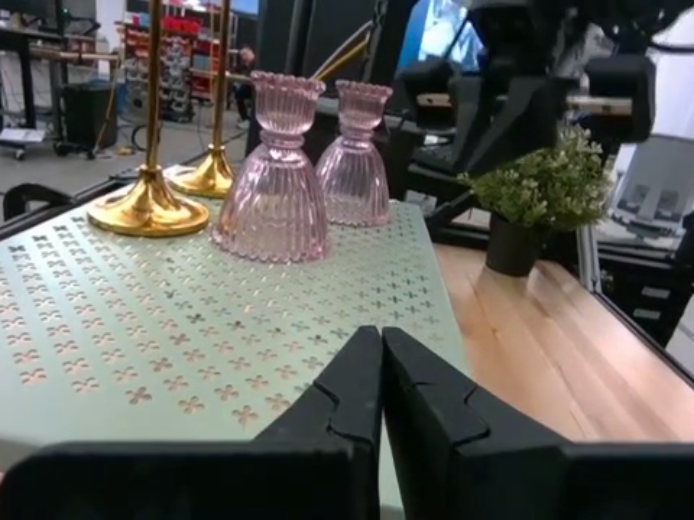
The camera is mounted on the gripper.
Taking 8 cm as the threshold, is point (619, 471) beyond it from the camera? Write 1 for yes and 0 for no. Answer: 0
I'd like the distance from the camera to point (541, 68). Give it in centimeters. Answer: 30.1 cm
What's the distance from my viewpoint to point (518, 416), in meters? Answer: 0.065 m
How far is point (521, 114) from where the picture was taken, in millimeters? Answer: 285 mm
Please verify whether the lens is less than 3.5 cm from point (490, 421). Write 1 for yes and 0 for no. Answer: 0
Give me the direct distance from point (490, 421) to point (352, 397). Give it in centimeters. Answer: 2.0 cm
